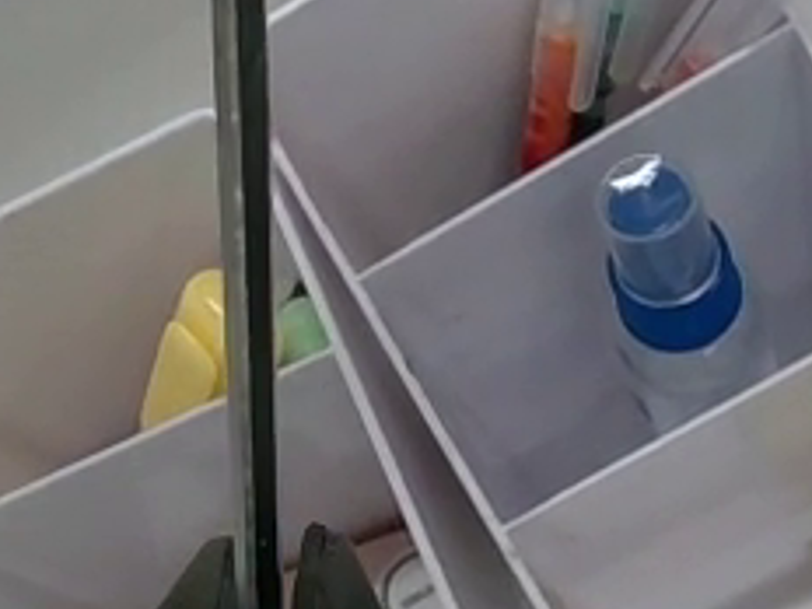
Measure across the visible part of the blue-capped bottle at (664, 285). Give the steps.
True span ≈ 2.2 cm
Edge pixels: (617, 307), (732, 256)
Span in pixels = √((732 - 617)² + (307 - 256)²) = 126 px
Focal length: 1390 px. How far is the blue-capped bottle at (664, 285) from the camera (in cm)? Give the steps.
Depth = focal length × true span / span in pixels = 1390 × 2.2 / 126 = 24.3 cm
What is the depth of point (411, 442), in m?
0.269
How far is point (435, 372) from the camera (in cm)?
29.0
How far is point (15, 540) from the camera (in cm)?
28.3
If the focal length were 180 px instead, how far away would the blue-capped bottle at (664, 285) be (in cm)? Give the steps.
Depth = focal length × true span / span in pixels = 180 × 2.2 / 126 = 3.1 cm
